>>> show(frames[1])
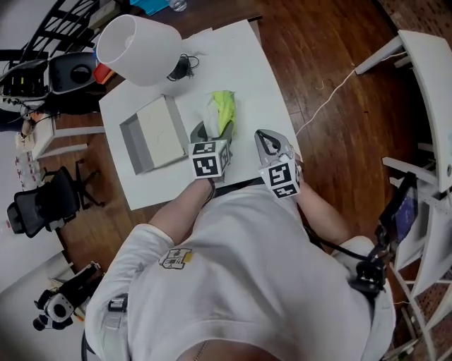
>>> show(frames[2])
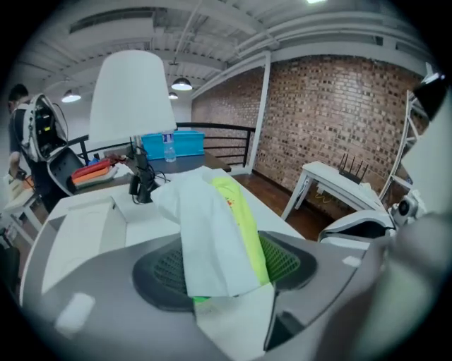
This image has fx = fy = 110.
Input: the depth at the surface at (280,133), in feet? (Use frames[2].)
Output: ~5.5 ft.
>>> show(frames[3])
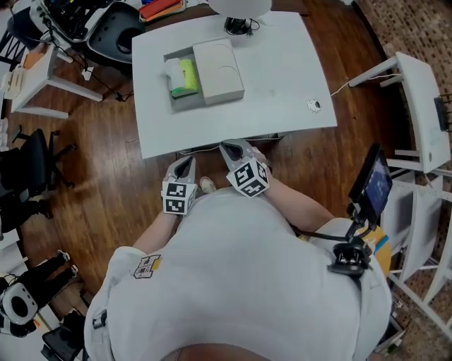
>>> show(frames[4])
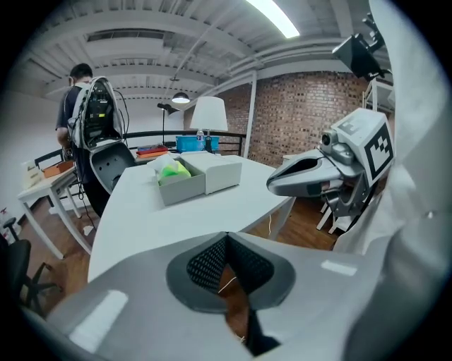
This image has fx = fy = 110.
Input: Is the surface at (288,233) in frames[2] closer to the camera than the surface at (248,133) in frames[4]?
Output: Yes.
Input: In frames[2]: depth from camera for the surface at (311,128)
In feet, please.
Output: ~4.1 ft.
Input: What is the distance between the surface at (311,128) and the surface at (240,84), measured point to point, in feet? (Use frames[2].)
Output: ~7.0 ft.
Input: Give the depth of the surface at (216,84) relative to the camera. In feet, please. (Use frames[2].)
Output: ~9.7 ft.
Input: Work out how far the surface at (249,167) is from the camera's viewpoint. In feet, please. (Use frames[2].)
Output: ~7.8 ft.
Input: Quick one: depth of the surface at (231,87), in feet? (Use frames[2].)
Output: ~8.0 ft.
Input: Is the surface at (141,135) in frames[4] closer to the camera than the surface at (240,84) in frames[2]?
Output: Yes.
